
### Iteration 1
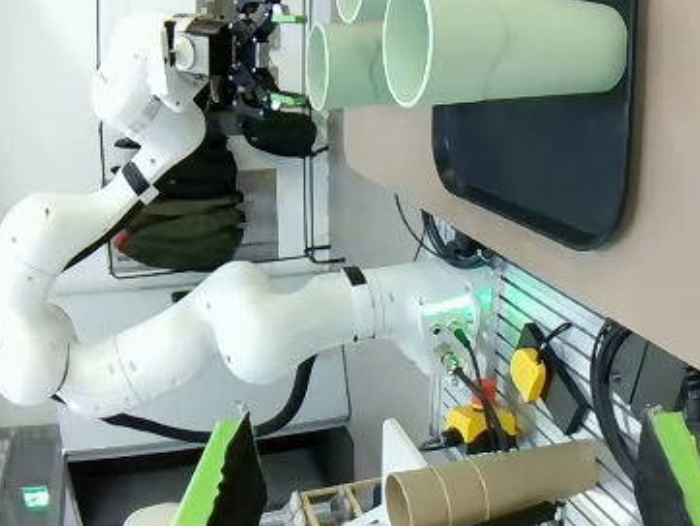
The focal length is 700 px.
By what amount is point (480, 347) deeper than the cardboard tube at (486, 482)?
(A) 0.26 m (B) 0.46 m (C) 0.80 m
A

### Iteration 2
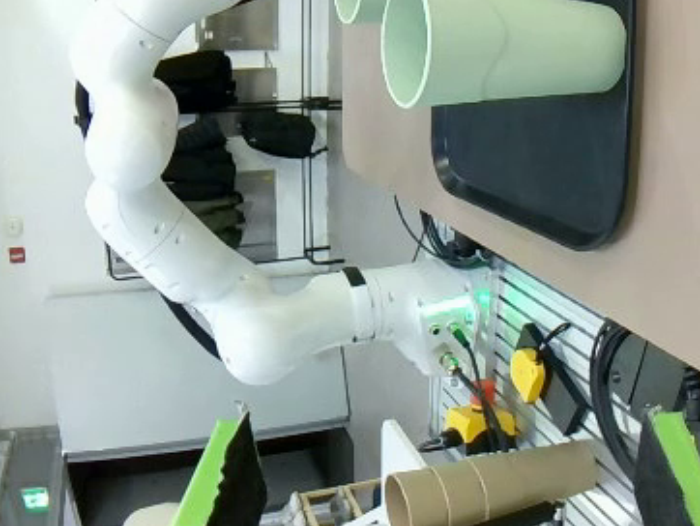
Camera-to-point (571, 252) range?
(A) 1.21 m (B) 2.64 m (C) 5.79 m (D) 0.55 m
D

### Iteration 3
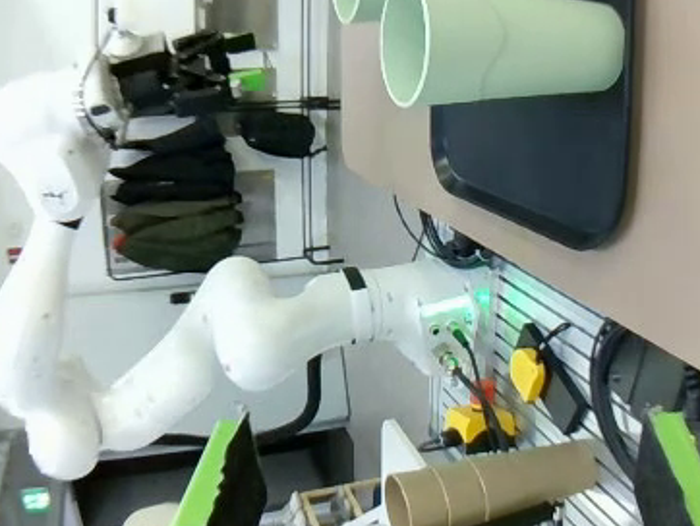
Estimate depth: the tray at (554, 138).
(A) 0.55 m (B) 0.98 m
A

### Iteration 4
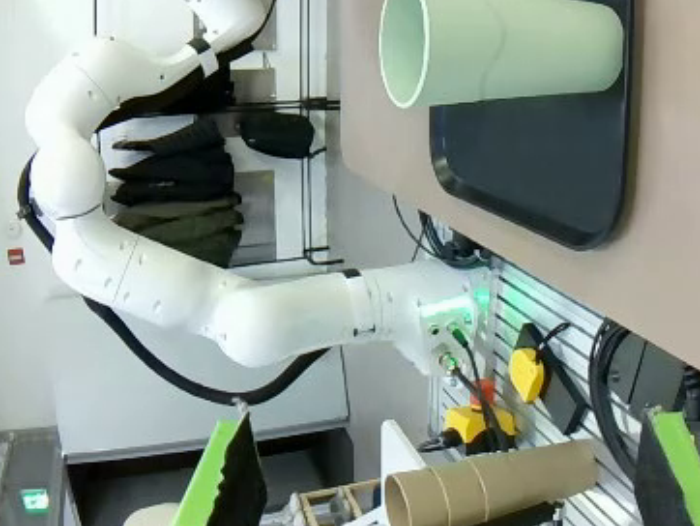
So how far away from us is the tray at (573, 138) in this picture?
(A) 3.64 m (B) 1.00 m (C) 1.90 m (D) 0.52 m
D
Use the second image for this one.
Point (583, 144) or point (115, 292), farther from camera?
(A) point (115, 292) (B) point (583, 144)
A

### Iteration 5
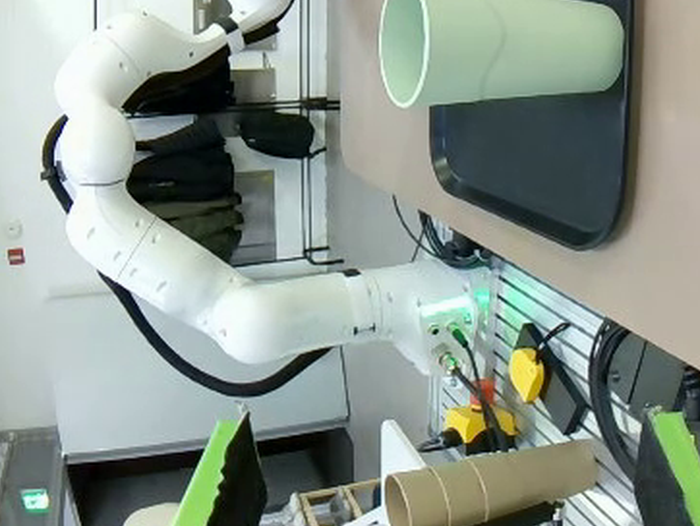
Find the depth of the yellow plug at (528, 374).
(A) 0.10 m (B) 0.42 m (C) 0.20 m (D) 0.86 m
D
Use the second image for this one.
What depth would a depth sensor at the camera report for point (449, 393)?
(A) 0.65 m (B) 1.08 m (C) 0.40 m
B
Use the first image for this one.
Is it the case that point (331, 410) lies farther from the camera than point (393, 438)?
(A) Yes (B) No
A
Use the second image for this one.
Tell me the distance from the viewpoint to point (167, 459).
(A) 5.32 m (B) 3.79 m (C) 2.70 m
A
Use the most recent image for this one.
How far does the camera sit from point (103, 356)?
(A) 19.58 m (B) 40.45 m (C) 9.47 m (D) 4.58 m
D
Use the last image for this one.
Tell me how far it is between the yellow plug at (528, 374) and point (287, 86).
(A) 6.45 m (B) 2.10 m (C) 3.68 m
C
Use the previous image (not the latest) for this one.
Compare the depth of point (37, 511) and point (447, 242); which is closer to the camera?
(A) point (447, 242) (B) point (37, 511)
A
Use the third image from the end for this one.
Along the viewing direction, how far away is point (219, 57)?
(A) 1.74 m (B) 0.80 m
B
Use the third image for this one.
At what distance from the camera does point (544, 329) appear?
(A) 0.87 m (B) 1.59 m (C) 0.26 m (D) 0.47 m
A
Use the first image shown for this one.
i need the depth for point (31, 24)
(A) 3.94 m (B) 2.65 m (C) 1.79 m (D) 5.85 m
A
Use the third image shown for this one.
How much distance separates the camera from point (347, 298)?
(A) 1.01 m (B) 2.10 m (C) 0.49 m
A
